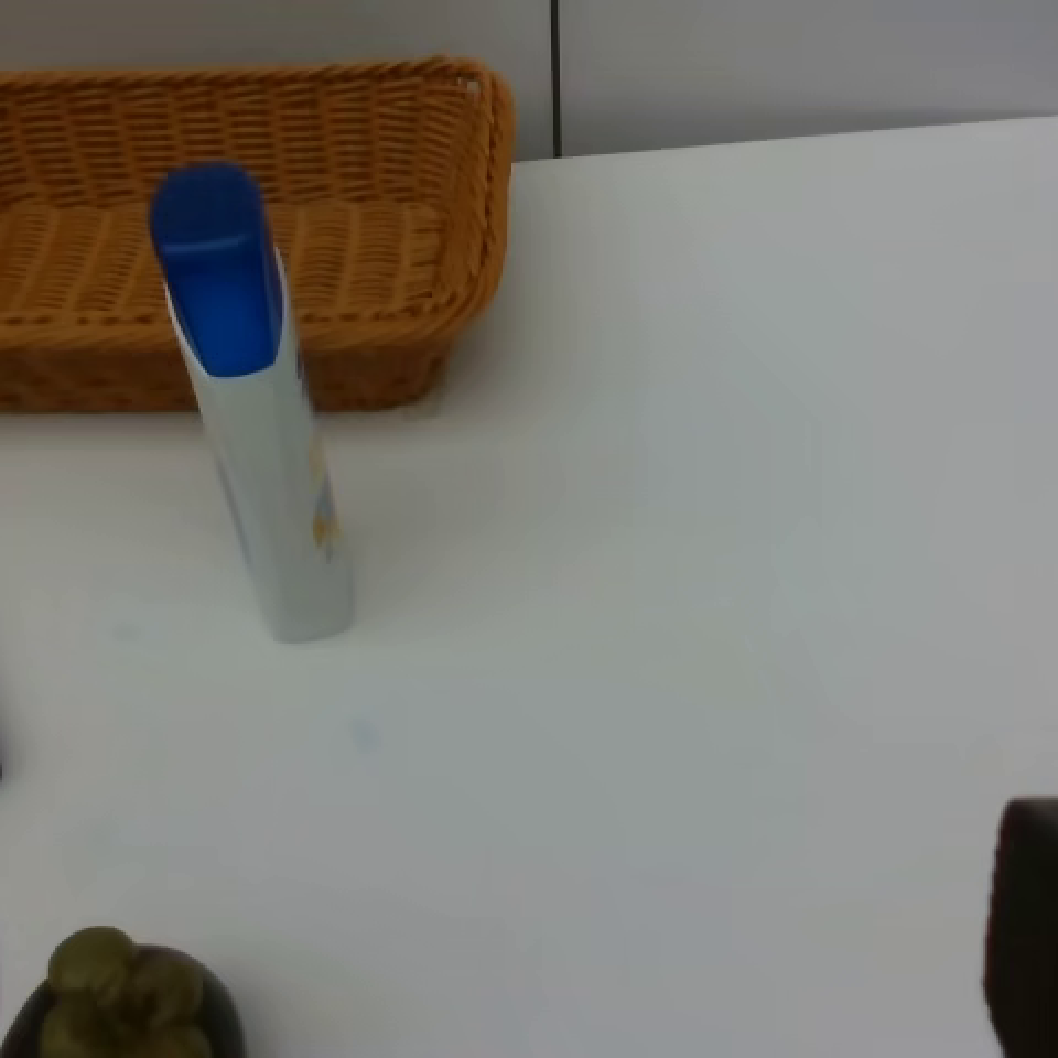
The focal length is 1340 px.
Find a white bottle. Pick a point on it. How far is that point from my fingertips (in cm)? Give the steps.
Where the fingertips would meet: at (482, 865), depth ≈ 12.0 cm
White bottle: at (225, 285), depth ≈ 35.7 cm
Ahead = object depth - fingertip depth = 35.7 - 12.0 = 23.7 cm
Right of the fingertips ≈ -6.3 cm
Down from the fingertips ≈ -9.5 cm
Distance = √(ahead² + right² + down²) = √(23.7² + (-6.3)² + (-9.5)²) = 26.3 cm
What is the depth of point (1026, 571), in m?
0.468
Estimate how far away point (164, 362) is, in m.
0.514
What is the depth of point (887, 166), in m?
0.635
